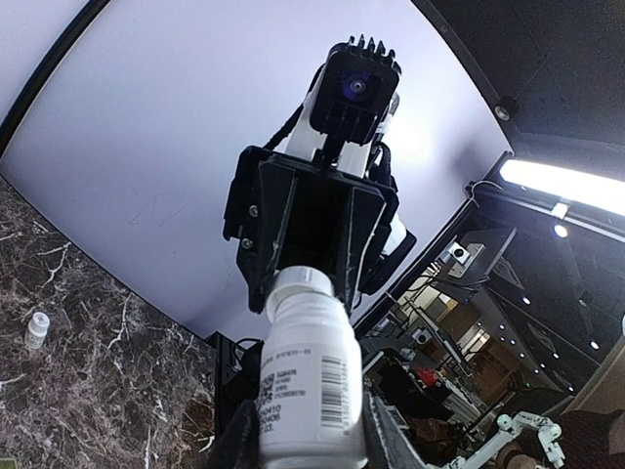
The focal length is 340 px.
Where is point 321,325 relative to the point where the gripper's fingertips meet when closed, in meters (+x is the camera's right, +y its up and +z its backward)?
(0.003, 0.027, -0.006)

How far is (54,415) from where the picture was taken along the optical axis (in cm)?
28.9

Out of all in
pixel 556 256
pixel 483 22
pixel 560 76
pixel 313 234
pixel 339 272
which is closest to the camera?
pixel 339 272

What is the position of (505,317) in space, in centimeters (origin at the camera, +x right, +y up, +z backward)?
(368.7, -147.8, -526.5)

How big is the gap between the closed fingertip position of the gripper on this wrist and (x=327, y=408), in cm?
2.0

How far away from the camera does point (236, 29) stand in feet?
2.025

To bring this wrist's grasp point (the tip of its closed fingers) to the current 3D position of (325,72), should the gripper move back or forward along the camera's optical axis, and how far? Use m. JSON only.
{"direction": "forward", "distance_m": 0.055}

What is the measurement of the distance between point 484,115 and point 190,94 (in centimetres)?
74.6

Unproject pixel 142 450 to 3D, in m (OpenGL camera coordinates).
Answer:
(-0.220, -0.291, -0.354)

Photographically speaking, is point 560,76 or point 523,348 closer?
point 560,76

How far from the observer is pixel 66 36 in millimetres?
516

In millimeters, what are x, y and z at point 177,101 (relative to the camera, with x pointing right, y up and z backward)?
(-269, 287, -639)

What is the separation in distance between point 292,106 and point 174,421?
65.0 cm

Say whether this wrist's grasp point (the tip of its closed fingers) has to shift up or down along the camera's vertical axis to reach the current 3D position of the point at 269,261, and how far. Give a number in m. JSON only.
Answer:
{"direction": "up", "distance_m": 0.044}

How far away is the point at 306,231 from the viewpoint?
0.206 m

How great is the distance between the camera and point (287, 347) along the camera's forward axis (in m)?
0.093

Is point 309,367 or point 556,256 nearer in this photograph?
point 309,367

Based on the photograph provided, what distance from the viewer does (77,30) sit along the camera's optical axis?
52.3 centimetres

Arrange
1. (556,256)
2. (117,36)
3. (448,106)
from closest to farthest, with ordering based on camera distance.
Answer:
(117,36) < (448,106) < (556,256)

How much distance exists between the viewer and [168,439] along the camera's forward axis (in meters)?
0.408

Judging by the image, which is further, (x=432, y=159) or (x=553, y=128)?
(x=553, y=128)

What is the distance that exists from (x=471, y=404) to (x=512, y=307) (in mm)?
2343

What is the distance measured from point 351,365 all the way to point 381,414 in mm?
17

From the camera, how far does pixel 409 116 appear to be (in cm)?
74.5

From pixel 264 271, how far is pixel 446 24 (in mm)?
3519

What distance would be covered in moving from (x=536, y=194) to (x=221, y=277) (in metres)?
0.743

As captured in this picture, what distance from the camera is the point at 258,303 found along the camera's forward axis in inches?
5.22
